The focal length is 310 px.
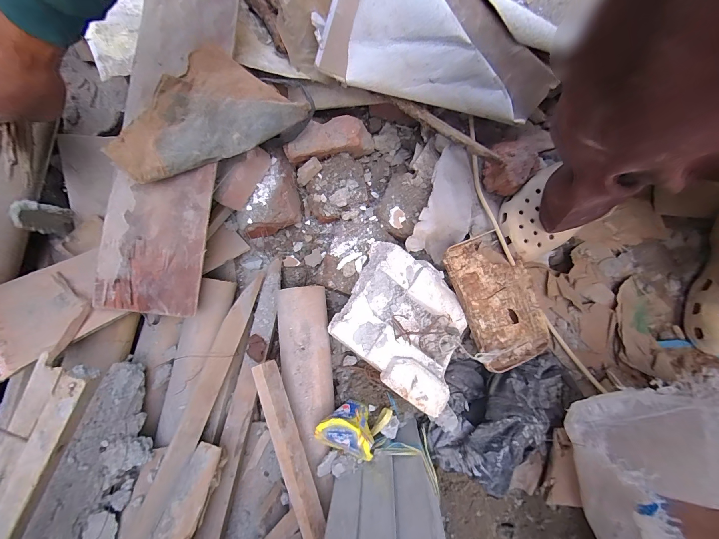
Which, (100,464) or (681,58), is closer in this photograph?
(681,58)

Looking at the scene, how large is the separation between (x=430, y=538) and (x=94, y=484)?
0.381 m

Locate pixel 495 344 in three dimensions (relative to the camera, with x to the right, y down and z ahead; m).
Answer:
(0.195, 0.108, 0.443)

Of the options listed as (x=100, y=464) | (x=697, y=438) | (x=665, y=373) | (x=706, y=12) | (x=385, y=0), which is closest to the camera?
(x=706, y=12)

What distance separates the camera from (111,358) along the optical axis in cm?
41.2

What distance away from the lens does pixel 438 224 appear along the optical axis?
0.479 meters

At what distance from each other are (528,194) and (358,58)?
1.074 ft

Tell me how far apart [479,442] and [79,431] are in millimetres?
482

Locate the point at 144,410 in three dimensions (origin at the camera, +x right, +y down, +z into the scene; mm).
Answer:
(-283, 187, 407)

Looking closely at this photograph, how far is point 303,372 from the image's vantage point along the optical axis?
407 mm

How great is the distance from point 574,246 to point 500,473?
36.7 cm

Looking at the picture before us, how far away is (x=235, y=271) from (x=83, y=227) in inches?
8.99

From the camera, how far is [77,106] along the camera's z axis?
44.3 centimetres

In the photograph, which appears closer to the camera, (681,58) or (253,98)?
(681,58)

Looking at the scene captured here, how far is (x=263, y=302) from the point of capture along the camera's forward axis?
0.471m

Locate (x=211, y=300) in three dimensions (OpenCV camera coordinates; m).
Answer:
(-0.215, 0.045, 0.449)

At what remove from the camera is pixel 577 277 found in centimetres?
49.3

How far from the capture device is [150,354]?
436 mm

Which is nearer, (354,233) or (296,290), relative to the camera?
(296,290)

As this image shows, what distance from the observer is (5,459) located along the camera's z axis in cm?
31.1

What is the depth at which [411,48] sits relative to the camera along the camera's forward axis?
41.2 cm

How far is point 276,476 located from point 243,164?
45.3 centimetres

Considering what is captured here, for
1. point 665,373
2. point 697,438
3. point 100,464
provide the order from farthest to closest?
point 665,373, point 100,464, point 697,438
